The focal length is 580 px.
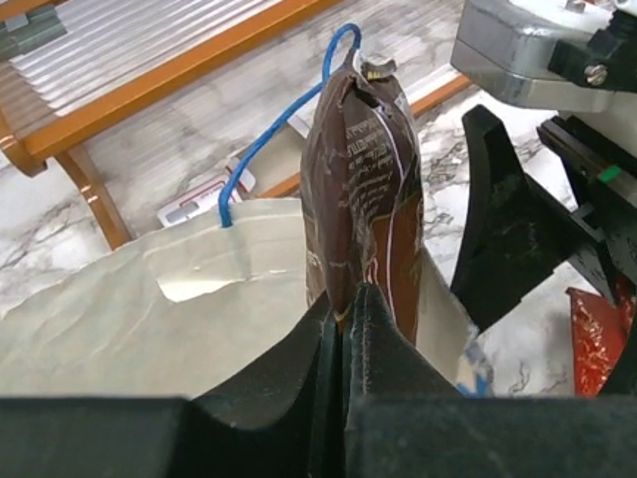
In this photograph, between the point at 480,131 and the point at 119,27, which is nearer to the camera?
the point at 480,131

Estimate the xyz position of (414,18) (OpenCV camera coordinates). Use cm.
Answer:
(9.9, -22.9, 58.4)

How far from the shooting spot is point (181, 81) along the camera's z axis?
1.307 feet

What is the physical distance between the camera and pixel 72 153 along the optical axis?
509 mm

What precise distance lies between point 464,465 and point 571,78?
14.5 centimetres

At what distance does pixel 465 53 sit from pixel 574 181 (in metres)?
0.090

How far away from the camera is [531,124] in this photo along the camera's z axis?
515 millimetres

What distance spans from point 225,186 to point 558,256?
0.279 m

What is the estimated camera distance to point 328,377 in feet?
0.296

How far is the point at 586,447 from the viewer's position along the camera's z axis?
0.030 m

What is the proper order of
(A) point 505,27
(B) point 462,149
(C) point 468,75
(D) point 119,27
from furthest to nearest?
(B) point 462,149, (D) point 119,27, (C) point 468,75, (A) point 505,27

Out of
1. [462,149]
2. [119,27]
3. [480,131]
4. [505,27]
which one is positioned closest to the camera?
[505,27]

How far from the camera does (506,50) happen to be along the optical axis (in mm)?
153

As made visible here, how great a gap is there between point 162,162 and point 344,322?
1.561 feet

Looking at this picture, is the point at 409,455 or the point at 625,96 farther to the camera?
the point at 625,96

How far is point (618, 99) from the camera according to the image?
0.549 ft

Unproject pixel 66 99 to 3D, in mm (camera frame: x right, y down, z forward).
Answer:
(-172, -97, 412)

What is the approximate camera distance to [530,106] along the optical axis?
0.516 ft

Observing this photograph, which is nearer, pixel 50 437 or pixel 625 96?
pixel 50 437

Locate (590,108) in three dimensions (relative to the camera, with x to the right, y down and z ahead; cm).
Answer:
(8.2, -3.9, 16.5)

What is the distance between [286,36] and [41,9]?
0.240m

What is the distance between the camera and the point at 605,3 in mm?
557
